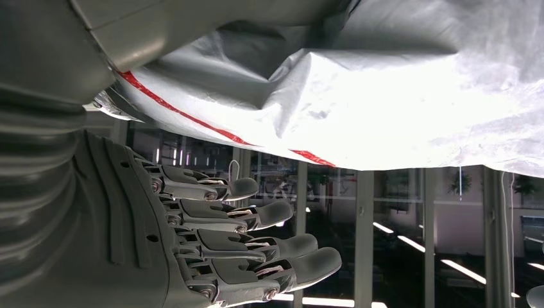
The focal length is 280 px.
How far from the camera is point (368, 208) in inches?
109.31

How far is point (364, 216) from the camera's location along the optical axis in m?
2.770
